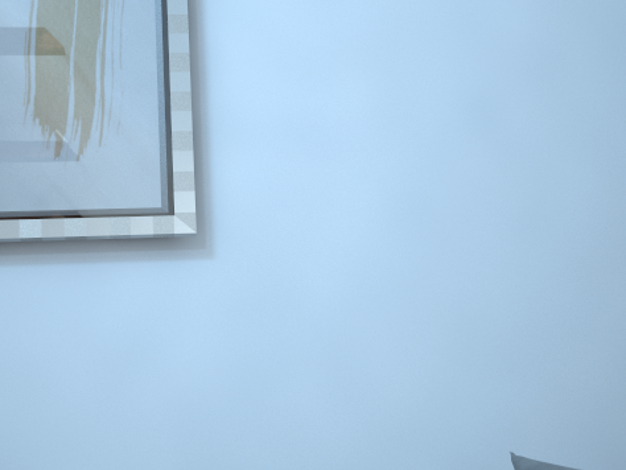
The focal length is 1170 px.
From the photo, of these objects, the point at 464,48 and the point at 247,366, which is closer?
the point at 247,366

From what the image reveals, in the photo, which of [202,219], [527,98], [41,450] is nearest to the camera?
[41,450]

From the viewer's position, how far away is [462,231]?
2.09 metres

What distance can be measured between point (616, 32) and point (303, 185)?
693mm

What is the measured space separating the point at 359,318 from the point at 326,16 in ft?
1.85

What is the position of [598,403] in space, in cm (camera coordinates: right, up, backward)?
(50, -30, -205)

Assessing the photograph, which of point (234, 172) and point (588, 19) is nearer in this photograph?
point (234, 172)

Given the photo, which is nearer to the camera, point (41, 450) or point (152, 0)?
point (41, 450)

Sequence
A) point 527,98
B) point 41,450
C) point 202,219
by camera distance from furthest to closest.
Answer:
point 527,98 → point 202,219 → point 41,450

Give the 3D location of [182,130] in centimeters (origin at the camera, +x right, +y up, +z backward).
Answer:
(-22, 18, -202)

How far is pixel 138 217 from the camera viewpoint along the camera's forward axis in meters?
1.97

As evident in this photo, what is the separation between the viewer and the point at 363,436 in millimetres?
1981

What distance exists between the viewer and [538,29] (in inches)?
86.9

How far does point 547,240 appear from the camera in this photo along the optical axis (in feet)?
6.92

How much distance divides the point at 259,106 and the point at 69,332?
52 cm

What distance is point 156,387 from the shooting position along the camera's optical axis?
1.95 m

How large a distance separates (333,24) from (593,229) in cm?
61

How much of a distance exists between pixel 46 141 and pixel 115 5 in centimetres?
28

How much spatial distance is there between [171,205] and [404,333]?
458 millimetres

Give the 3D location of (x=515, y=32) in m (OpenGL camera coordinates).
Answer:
(0.38, 0.38, -2.20)

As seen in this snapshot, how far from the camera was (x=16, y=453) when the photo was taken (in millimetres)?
1893

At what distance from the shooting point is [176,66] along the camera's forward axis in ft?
6.70

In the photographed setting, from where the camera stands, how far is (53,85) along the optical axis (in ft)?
6.59
